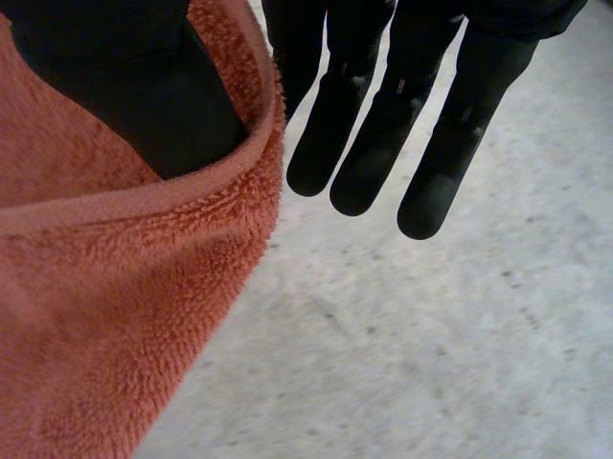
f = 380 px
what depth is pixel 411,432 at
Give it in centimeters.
45.8 cm
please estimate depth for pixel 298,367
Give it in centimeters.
45.6 cm
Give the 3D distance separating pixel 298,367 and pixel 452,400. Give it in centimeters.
20.7 cm
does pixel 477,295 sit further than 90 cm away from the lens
no
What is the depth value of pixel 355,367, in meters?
0.467 m
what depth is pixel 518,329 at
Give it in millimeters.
537 mm
